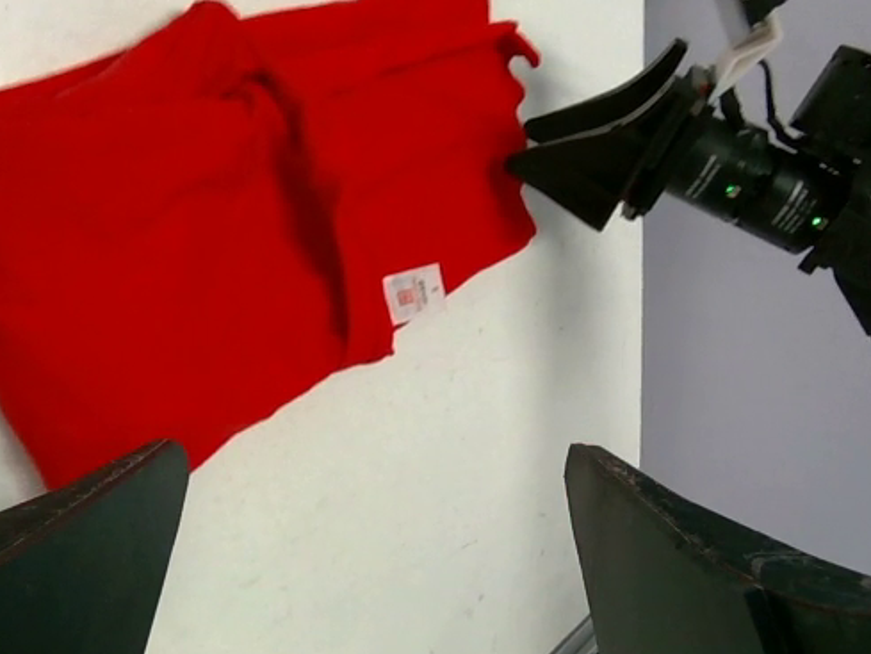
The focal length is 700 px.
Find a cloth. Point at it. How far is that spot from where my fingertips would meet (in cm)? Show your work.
Where the fingertips would meet: at (372, 459), depth ≈ 14.9 cm
Cloth: at (164, 227), depth ≈ 25.4 cm
Forward = object depth − fingertip depth = 25.4 − 14.9 = 10.5 cm
Right of the fingertips ≈ -8.0 cm
Down from the fingertips ≈ -7.3 cm
Distance = √(forward² + right² + down²) = √(10.5² + (-8.0)² + (-7.3)²) = 15.1 cm
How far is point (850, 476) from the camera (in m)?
0.728
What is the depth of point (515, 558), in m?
0.577
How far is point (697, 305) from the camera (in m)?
0.793
